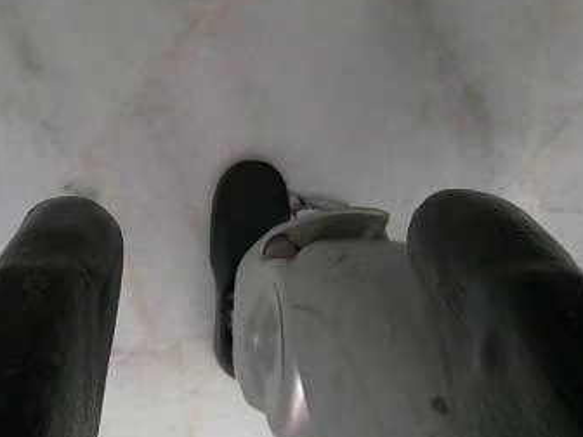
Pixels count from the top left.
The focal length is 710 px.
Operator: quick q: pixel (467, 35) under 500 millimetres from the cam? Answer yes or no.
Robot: no
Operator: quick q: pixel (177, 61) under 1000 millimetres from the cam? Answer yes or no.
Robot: yes
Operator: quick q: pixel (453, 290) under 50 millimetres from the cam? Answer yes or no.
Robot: no
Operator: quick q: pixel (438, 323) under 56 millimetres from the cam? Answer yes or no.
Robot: no
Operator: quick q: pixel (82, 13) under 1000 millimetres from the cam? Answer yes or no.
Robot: yes
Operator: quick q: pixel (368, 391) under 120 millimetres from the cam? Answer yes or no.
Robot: no
